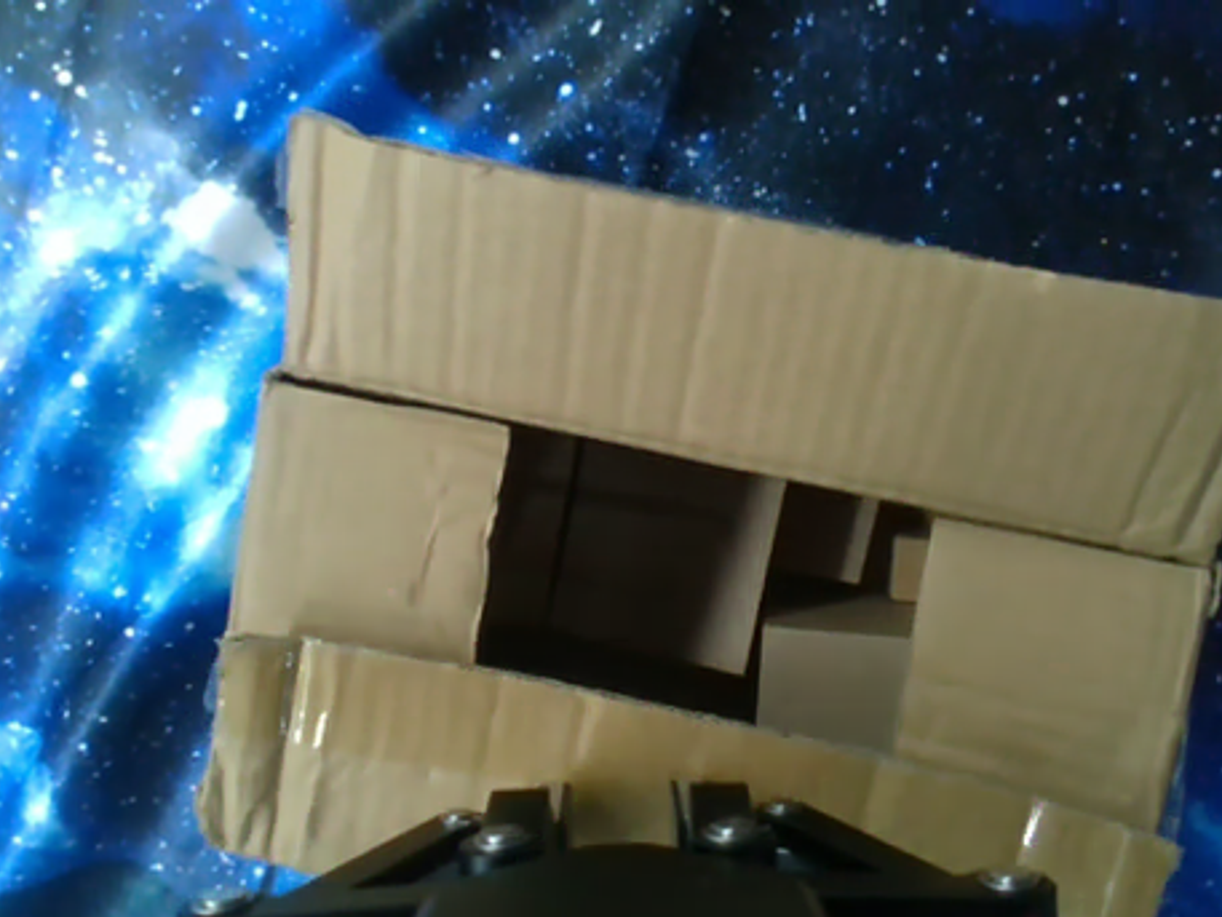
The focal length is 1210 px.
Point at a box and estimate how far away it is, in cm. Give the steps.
Location: (597, 364)
Opposite edges: (251, 482), (1191, 664)
Apparent size = √((1191 − 251)² + (664 − 482)²) = 957 px
True size ≈ 20.7 cm
Depth = focal length × true size / apparent size = 1210 × 20.7 / 957 = 26.2 cm
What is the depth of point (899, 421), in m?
0.245
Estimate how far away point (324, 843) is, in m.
0.264
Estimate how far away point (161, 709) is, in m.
0.420
